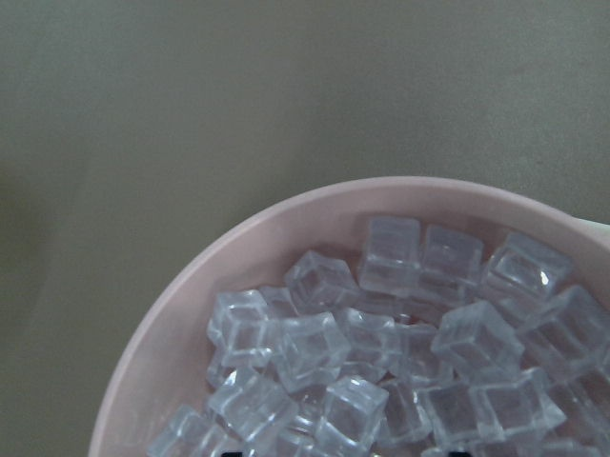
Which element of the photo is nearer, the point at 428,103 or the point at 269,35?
the point at 428,103

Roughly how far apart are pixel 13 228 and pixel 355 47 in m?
0.26

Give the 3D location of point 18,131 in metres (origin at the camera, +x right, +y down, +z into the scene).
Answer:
(-0.211, -0.070, 0.323)

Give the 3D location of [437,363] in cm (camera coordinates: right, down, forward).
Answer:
(5.2, 5.4, 17.4)

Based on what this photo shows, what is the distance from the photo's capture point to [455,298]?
16.8 centimetres

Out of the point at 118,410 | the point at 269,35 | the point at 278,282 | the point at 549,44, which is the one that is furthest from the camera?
the point at 269,35

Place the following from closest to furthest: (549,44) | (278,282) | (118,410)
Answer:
(118,410), (278,282), (549,44)

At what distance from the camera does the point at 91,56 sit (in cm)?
32.7

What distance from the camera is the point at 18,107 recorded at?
0.33 metres

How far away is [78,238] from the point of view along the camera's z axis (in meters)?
0.29

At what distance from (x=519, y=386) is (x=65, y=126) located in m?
0.32

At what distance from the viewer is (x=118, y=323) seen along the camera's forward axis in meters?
0.27

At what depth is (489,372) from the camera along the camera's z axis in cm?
16.1

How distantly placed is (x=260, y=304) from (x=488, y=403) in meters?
0.09

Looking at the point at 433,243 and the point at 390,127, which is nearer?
the point at 433,243

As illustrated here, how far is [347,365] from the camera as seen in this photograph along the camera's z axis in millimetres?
180

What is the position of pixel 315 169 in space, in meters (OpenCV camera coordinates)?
(0.006, -0.035, 0.268)

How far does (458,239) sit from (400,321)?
0.145 ft

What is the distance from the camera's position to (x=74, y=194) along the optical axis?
299 mm

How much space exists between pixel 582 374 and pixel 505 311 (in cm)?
3.1

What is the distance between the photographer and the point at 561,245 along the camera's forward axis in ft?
0.48

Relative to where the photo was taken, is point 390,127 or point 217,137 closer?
point 390,127

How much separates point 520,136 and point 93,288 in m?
0.27
